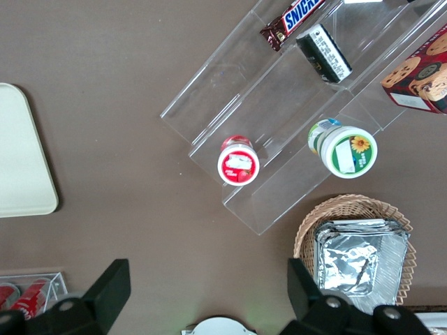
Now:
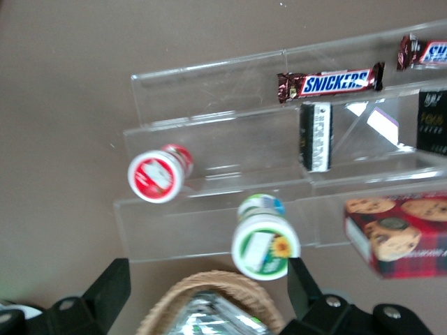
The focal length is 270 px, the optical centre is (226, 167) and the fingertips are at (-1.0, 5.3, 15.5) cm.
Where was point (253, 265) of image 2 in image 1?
[350, 168]
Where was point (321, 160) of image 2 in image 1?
[341, 68]
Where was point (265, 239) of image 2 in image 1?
[345, 146]
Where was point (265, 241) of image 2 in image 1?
[347, 147]
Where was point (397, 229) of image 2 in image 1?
[435, 71]
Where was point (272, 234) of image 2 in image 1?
[347, 139]
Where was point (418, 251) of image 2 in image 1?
out of view
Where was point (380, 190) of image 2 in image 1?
[401, 54]
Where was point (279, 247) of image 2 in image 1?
[359, 144]
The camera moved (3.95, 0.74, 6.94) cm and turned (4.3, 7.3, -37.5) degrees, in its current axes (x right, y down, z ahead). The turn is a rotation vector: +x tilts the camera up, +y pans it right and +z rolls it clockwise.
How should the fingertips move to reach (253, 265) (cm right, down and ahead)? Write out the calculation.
Same point in image 1: (350, 168)
Lens distortion: small
Corrected for the turn = (350, 168) rotated by (-4.3, -7.3, 37.5) degrees = (283, 249)
Disparity in x = 283 − 253 = 30 px
Pixels from centre = 283 − 226 = 57 px
Depth = (focal length × move right − pixels from centre × move ahead) ÷ disparity = (270 × 3.95 − 57 × 6.94) ÷ 30 = (1066.5 − 395.58) ÷ 30 = 670.92 ÷ 30 = 22.4 cm
Right of the camera = (x − centre x) × depth ÷ focal length = (253 − 226) × 22.4 ÷ 270 = 2.2 cm
Down from the camera = (y − centre y) × depth ÷ focal length = (265 − 167) × 22.4 ÷ 270 = 8.1 cm
Offset = (right, down, depth) − fingertips = (2.2, 8.1, 22.4) − (-1.0, 5.3, 15.5) = (3.2, 2.8, 6.9) cm
Between the fingers? no
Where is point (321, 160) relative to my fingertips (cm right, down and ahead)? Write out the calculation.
Same point in image 1: (341, 68)
Lens distortion: small, but the point shifts too little to triangulate reliably
Estimated depth ≈ 29.4 cm
Right of the camera = (x − centre x) × depth ÷ focal length = (321 − 226) × 29.4 ÷ 270 = 10.3 cm
Down from the camera = (y − centre y) × depth ÷ focal length = (160 − 167) × 29.4 ÷ 270 = -0.8 cm
Offset = (right, down, depth) − fingertips = (10.3, -0.8, 29.4) − (-1.0, 5.3, 15.5) = (11.3, -6.1, 13.9) cm
Between the fingers? no
